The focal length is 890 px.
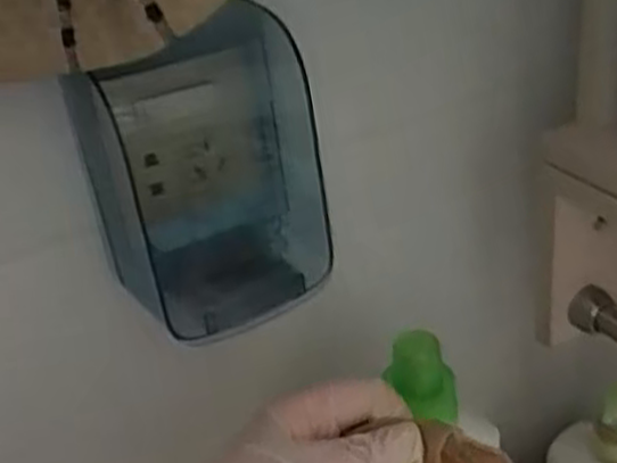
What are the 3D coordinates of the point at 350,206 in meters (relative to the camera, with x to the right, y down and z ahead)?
(0.030, -0.018, 0.644)

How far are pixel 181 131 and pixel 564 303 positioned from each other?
0.26 m

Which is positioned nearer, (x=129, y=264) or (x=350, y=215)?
(x=129, y=264)

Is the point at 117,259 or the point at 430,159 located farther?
the point at 430,159

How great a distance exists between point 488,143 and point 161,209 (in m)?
0.27

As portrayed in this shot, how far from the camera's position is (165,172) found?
476 millimetres

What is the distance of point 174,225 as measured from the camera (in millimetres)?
504

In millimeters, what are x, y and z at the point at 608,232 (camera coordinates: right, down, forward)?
(188, 1, 544)

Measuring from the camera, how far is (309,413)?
1.228 feet

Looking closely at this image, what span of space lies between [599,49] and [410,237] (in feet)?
0.72

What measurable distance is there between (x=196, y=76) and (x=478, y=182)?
276 millimetres

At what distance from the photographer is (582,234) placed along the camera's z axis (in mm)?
538

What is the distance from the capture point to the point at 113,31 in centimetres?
37.2

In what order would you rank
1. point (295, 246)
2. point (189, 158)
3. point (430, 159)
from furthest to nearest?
point (430, 159) > point (295, 246) > point (189, 158)

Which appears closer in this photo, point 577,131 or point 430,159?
point 577,131

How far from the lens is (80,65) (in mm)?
385

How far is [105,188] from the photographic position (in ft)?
1.53

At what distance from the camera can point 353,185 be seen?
0.63 meters

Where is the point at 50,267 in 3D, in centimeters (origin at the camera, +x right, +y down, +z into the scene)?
(-13.2, 1.9, 48.0)

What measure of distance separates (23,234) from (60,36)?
0.12 meters

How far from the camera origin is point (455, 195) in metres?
0.66

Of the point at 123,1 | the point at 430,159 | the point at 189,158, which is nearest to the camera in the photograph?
the point at 123,1

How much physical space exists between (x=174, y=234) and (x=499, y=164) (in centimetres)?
27.0
